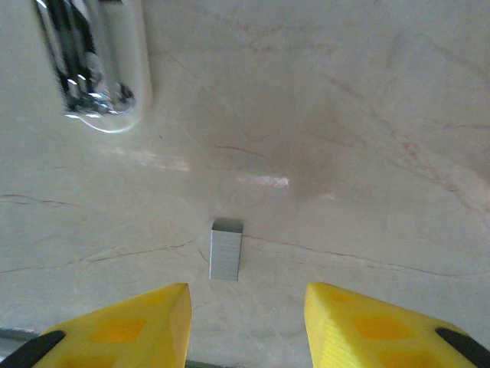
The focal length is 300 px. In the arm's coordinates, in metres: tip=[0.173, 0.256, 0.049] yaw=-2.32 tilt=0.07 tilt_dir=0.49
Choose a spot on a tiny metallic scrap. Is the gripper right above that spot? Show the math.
Tiny metallic scrap: at (227, 230)
Going straight down, the gripper lands at: (251, 231)
Gap right in the picture ≈ -0.010 m
Gap up in the picture ≈ 0.003 m
Picture right, in the arm's axes = (cos(yaw), sin(yaw)) = (cos(-2.32), sin(-2.32)) = (-0.681, -0.732)
Picture up, in the arm's axes = (-sin(yaw), cos(yaw)) = (0.732, -0.681)
Move = gap right × picture right + gap up × picture up = -0.010 × (-0.681, -0.732) + 0.003 × (0.732, -0.681) = (0.009, 0.005) m
Goal = tip + move = (0.173, 0.256) + (0.009, 0.005) = (0.182, 0.261) m
Length of the move = √(0.009² + 0.005²) = 0.010 m
Lined up (within 0.02 m)? 0.010 < 0.02, so yes
